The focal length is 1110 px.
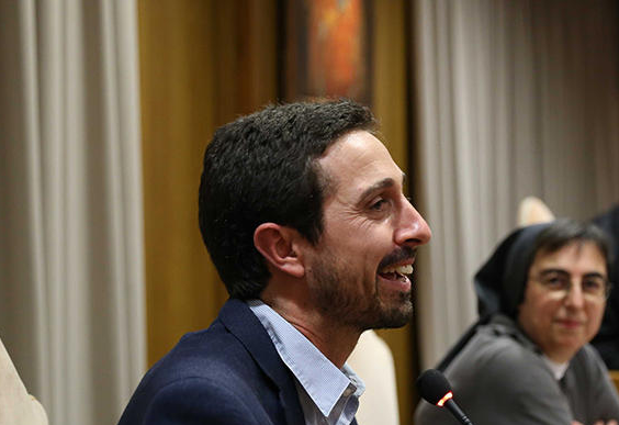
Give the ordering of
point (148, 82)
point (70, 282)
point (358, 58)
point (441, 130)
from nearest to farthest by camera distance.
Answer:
point (70, 282) → point (148, 82) → point (358, 58) → point (441, 130)

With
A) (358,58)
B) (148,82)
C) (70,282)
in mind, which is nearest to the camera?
(70,282)

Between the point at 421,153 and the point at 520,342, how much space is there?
2.24m

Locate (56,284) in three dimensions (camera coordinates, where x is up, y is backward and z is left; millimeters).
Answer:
(-170, -2615, 592)

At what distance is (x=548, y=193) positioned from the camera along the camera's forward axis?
19.1 feet

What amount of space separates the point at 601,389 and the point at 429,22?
241cm

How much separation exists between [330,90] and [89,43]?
1138 millimetres

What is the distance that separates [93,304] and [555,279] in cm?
116

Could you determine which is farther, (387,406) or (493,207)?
(493,207)

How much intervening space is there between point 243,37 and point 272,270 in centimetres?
234

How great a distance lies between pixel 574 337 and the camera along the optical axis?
231cm

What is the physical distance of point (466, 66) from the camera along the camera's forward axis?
489 cm

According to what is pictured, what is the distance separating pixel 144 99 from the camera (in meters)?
3.18

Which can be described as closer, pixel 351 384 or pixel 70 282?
pixel 351 384

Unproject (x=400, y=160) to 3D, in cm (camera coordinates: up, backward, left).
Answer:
(21, -443, -36)

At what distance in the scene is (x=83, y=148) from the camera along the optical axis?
2789 millimetres

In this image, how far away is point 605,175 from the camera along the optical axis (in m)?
6.65

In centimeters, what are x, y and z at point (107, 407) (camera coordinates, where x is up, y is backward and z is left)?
(-49, -278, 51)

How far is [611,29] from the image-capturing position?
6821 millimetres

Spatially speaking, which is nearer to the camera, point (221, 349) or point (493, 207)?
point (221, 349)

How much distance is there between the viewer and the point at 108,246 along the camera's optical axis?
2.77m

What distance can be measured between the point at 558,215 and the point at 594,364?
3573 mm

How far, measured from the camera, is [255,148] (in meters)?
1.32
